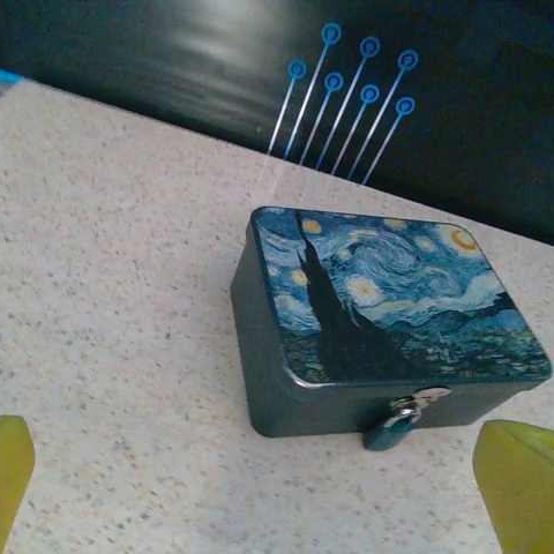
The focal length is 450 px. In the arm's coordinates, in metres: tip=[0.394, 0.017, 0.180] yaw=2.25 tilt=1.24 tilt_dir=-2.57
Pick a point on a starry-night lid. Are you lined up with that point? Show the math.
Starry-night lid: at (395, 294)
Going straight down, the gripper lands: below the image
Gap right in the image ≈ 0.115 m
Gap up in the image ≈ 0.141 m
Image right, in the arm's axes = (cos(yaw), sin(yaw)) = (cos(2.25), sin(2.25)) = (-0.628, 0.778)
Image up, in the arm's axes = (-sin(yaw), cos(yaw)) = (-0.778, -0.628)
Move = gap right × image right + gap up × image up = 0.115 × (-0.628, 0.778) + 0.141 × (-0.778, -0.628) = (-0.182, 0.001) m
Target = tip + move = (0.394, 0.017) + (-0.182, 0.001) = (0.212, 0.018) m
Distance to move = √((-0.182)² + 0.001²) = 0.182 m
Lined up (within 0.02 m)? 0.182 ≥ 0.02, so no
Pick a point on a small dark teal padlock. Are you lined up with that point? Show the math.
Small dark teal padlock: at (391, 431)
Going straight down, the gripper lands: below the image
Gap right in the image ≈ 0.126 m
Gap up in the image ≈ 0.078 m
Image right, in the arm's axes = (cos(yaw), sin(yaw)) = (cos(2.25), sin(2.25)) = (-0.628, 0.778)
Image up, in the arm's axes = (-sin(yaw), cos(yaw)) = (-0.778, -0.628)
Move = gap right × image right + gap up × image up = 0.126 × (-0.628, 0.778) + 0.078 × (-0.778, -0.628) = (-0.140, 0.049) m
Target = tip + move = (0.394, 0.017) + (-0.140, 0.049) = (0.254, 0.066) m
Distance to move = √((-0.140)² + 0.049²) = 0.148 m
Lined up (within 0.02 m)? 0.148 ≥ 0.02, so no
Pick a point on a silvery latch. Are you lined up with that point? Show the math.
Silvery latch: at (419, 399)
Going straight down, the gripper lands: below the image
Gap right in the image ≈ 0.130 m
Gap up in the image ≈ 0.084 m
Image right, in the arm's axes = (cos(yaw), sin(yaw)) = (cos(2.25), sin(2.25)) = (-0.628, 0.778)
Image up, in the arm's axes = (-sin(yaw), cos(yaw)) = (-0.778, -0.628)
Move = gap right × image right + gap up × image up = 0.130 × (-0.628, 0.778) + 0.084 × (-0.778, -0.628) = (-0.147, 0.048) m
Target = tip + move = (0.394, 0.017) + (-0.147, 0.048) = (0.247, 0.065) m
Distance to move = √((-0.147)² + 0.048²) = 0.155 m
Lined up (within 0.02 m)? 0.155 ≥ 0.02, so no
